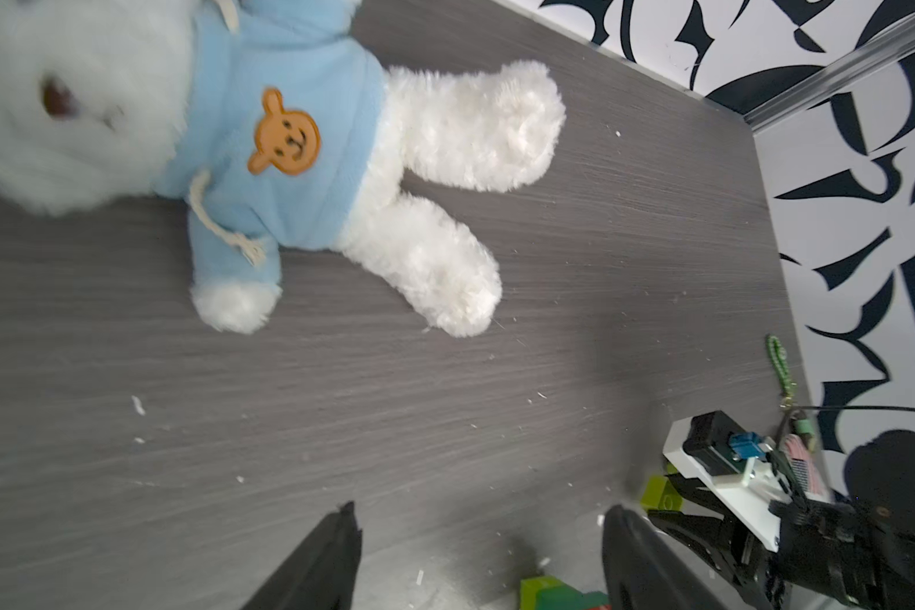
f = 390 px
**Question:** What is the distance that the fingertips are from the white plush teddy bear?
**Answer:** Close to 20.8 cm.

